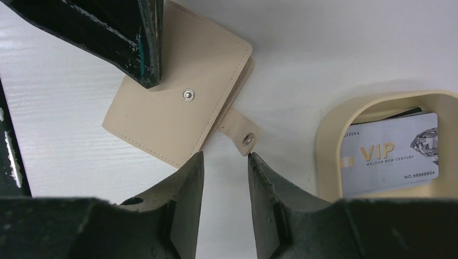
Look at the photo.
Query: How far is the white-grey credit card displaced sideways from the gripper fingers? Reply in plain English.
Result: I'd say 5.1 inches right.
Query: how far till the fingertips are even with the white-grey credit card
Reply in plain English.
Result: The white-grey credit card is 0.9 inches ahead.
